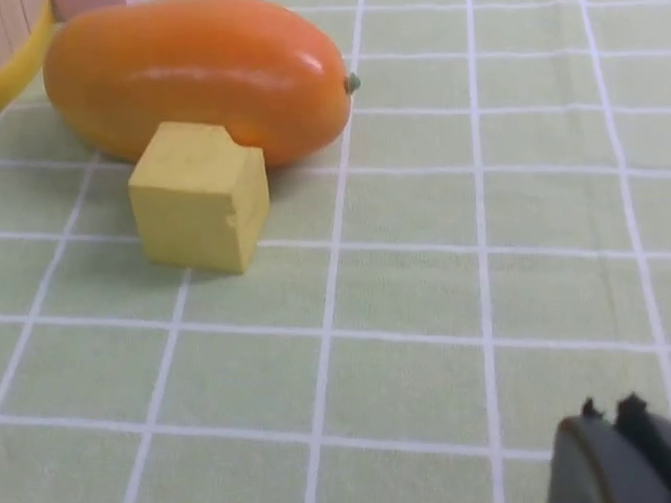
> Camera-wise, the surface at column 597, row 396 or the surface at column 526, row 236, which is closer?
the surface at column 597, row 396
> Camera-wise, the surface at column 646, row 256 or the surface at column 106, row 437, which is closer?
the surface at column 106, row 437
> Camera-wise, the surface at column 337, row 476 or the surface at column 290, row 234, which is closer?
the surface at column 337, row 476
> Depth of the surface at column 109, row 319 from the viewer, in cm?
29.8 centimeters
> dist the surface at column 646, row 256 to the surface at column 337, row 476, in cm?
12.6 centimeters
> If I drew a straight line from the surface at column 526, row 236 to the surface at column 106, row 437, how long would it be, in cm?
15.0 centimeters
